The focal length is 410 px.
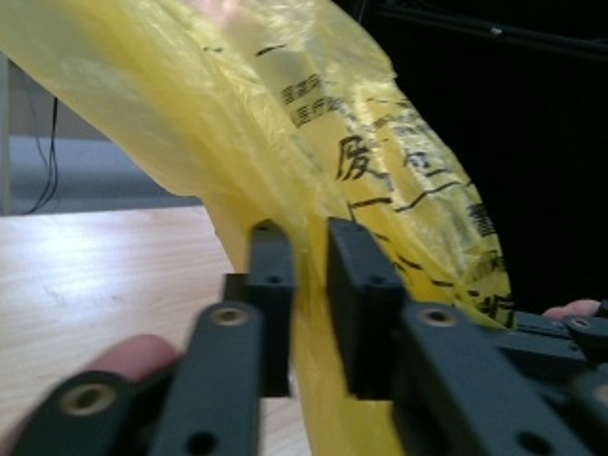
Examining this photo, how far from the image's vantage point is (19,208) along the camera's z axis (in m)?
1.50

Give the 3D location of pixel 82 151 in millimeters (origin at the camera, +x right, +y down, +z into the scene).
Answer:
(-1144, -398, 2037)

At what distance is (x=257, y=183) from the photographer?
11.4 cm

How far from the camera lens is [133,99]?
4.26 inches

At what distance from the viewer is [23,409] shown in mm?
269

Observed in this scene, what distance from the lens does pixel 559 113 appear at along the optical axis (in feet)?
3.60

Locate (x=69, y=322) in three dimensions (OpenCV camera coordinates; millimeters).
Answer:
(-207, 83, 346)

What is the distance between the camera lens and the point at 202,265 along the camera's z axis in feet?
1.59

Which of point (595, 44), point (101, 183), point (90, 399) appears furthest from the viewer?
point (101, 183)

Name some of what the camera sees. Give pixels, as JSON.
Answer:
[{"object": "film", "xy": [342, 143]}]

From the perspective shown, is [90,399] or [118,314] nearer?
[90,399]

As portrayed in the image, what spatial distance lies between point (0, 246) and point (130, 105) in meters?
0.40

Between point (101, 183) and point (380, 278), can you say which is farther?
point (101, 183)

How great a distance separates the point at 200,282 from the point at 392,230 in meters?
0.37

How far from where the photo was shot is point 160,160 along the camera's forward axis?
0.12 m

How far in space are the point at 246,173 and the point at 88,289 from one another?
0.35 m

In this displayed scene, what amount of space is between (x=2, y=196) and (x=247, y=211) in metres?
1.75

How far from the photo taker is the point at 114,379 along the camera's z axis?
0.06m
